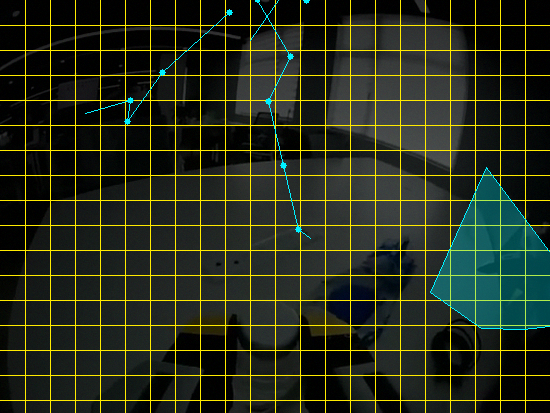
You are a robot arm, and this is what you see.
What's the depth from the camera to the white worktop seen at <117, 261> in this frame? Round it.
0.35 meters

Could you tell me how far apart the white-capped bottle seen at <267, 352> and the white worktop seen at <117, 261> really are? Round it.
0.42 meters

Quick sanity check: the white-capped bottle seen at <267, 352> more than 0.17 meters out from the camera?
No

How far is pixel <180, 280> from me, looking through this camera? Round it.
0.33 meters

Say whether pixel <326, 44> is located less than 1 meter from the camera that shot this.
No

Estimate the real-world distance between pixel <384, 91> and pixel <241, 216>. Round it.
2.37 meters

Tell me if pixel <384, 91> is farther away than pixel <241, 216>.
Yes

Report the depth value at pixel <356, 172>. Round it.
0.95 meters

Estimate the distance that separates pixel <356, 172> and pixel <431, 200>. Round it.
0.38 meters

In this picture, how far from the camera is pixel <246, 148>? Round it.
2.55 meters

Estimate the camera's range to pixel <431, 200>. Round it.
0.75 meters

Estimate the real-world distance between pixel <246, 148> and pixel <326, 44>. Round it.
1.87 meters

